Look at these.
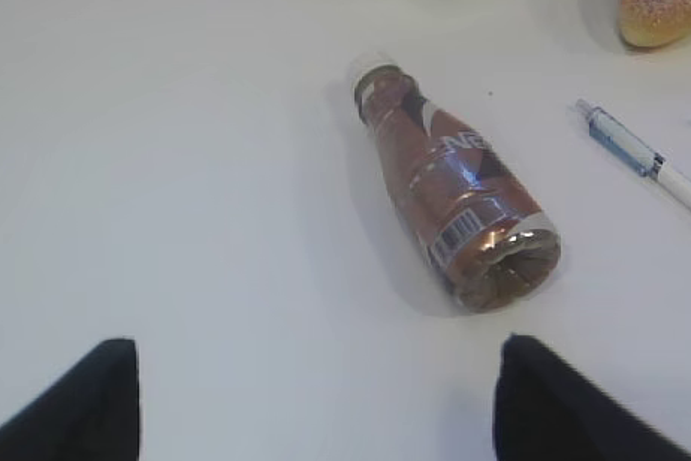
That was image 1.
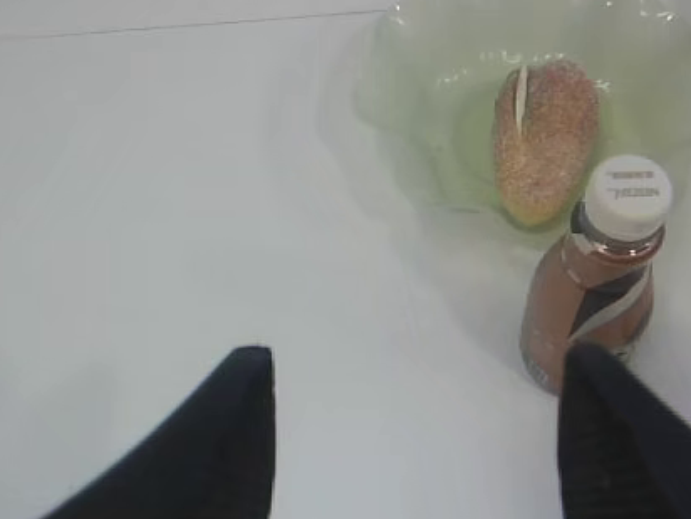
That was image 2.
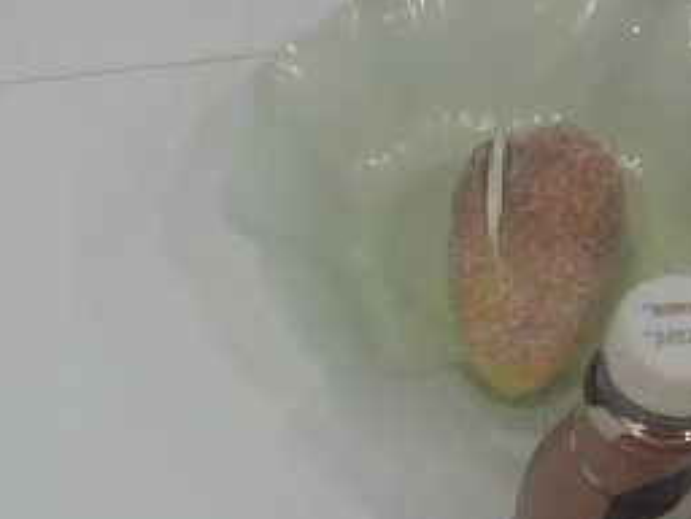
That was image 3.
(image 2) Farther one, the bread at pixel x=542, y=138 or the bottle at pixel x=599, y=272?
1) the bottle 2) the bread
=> 2) the bread
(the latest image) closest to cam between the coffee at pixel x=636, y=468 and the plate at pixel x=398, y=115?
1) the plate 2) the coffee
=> 2) the coffee
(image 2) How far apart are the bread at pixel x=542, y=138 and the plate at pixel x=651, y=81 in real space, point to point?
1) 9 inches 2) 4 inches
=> 2) 4 inches
